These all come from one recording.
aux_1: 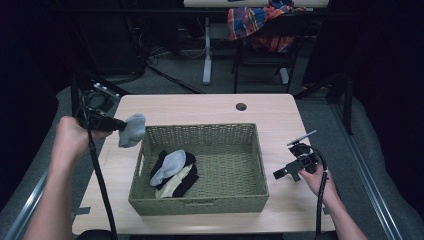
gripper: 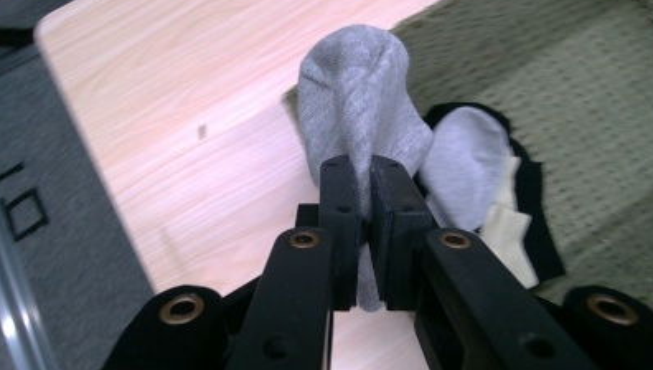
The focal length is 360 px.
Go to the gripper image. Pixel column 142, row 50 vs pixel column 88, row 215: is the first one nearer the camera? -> yes
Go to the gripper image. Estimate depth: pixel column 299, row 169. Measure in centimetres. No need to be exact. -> The distance between the camera and pixel column 299, row 169 comes out to 36 cm.
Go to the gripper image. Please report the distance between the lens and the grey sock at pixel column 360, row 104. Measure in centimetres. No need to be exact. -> The depth of the grey sock at pixel column 360, row 104 is 12 cm.
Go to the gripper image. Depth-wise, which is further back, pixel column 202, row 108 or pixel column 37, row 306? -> Between pixel column 202, row 108 and pixel column 37, row 306, the more distant from the lens is pixel column 37, row 306.
